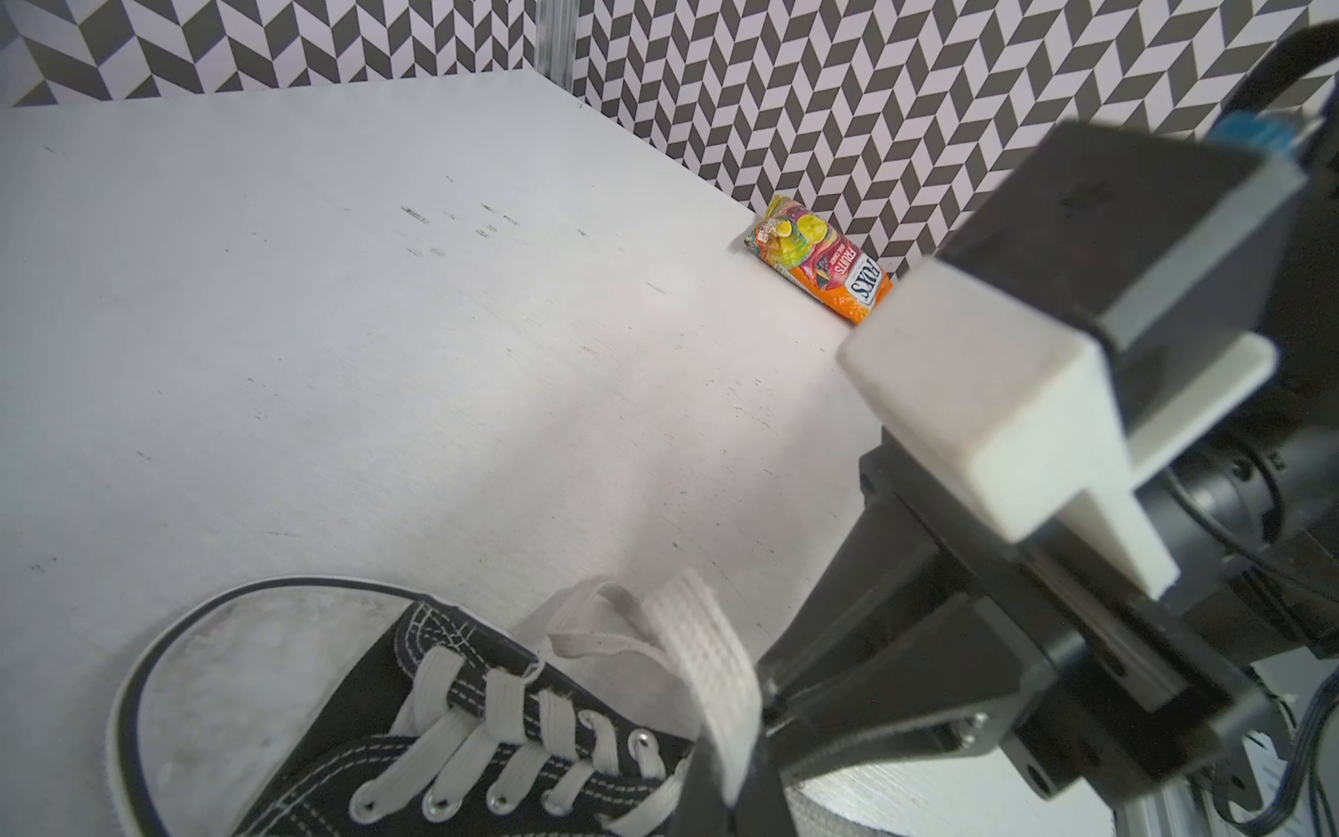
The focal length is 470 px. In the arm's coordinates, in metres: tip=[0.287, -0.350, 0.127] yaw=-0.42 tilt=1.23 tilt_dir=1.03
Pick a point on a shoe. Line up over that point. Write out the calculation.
Shoe: at (328, 707)
Where the gripper would land: (624, 778)
Gap right in the image ≈ -0.093 m
Gap up in the image ≈ 0.014 m
Image right, in the arm's axes = (cos(yaw), sin(yaw)) = (cos(-0.42), sin(-0.42)) = (0.913, -0.408)
Image up, in the arm's axes = (-sin(yaw), cos(yaw)) = (0.408, 0.913)
Move = gap right × image right + gap up × image up = -0.093 × (0.913, -0.408) + 0.014 × (0.408, 0.913) = (-0.079, 0.051) m
Target = tip + move = (0.287, -0.350) + (-0.079, 0.051) = (0.208, -0.299) m
Length of the move = √((-0.079)² + 0.051²) = 0.094 m
Lined up already (within 0.02 m)? 0.094 ≥ 0.02, so no
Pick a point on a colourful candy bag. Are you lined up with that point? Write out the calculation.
Colourful candy bag: at (797, 242)
Where the gripper would land: (624, 778)
Gap right in the image ≈ 0.118 m
Gap up in the image ≈ 0.397 m
Image right, in the arm's axes = (cos(yaw), sin(yaw)) = (cos(-0.42), sin(-0.42)) = (0.913, -0.408)
Image up, in the arm's axes = (-sin(yaw), cos(yaw)) = (0.408, 0.913)
Move = gap right × image right + gap up × image up = 0.118 × (0.913, -0.408) + 0.397 × (0.408, 0.913) = (0.270, 0.314) m
Target = tip + move = (0.287, -0.350) + (0.270, 0.314) = (0.557, -0.036) m
Length of the move = √(0.270² + 0.314²) = 0.414 m
Lined up (within 0.02 m)? 0.414 ≥ 0.02, so no
